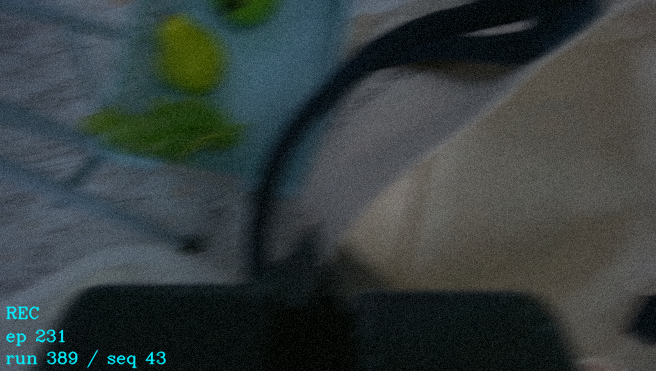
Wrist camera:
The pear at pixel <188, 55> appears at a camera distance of 33.6 centimetres.
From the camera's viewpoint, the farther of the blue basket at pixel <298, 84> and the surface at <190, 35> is the blue basket at pixel <298, 84>.
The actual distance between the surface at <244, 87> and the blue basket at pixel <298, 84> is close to 6.5 centimetres.
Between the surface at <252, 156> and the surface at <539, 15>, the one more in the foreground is the surface at <539, 15>.
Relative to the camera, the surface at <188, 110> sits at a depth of 34.9 centimetres.
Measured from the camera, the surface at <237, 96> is 39.9 centimetres away.
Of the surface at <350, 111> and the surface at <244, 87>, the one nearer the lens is the surface at <350, 111>.
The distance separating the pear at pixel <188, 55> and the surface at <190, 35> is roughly 2.0 centimetres.
